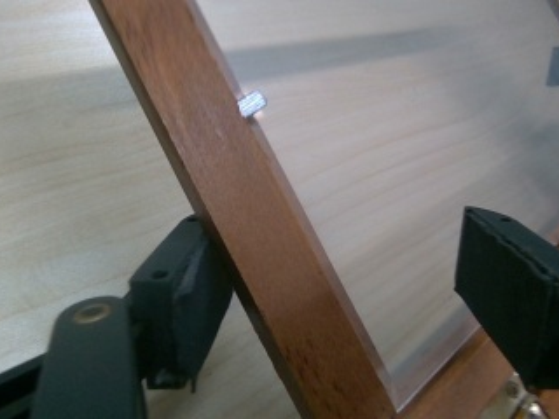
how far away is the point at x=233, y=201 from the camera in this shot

82 mm

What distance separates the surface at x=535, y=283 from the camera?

63 mm

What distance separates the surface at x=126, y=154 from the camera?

147 mm

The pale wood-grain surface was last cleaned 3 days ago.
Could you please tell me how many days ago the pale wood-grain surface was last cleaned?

3 days ago.

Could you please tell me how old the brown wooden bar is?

I'm sorry, but the photo can't show how old the wooden bar is.

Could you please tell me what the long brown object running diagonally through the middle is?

A wooden bar, seemingly part of a frame.

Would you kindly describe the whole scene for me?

A brown wooden bar runs diagonally across the view, joining another wooden piece near the lower right, with a clear, see-through sheet beside it. Black gripper parts appear at the lower left and on the right, and a pale wood-grain surface lies beneath everything.

